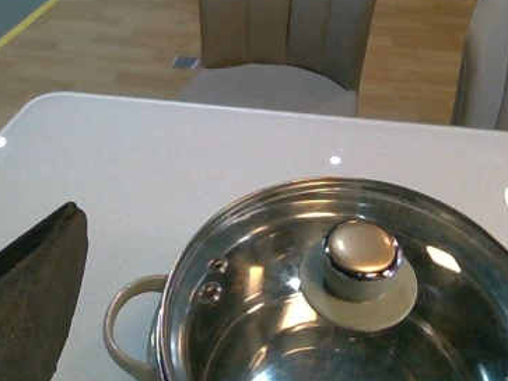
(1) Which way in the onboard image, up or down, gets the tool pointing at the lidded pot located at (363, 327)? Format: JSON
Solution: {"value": "down"}
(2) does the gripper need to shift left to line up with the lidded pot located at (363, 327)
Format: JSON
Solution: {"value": false}
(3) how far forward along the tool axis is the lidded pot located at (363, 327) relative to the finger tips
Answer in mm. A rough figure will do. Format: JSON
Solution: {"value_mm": 140}
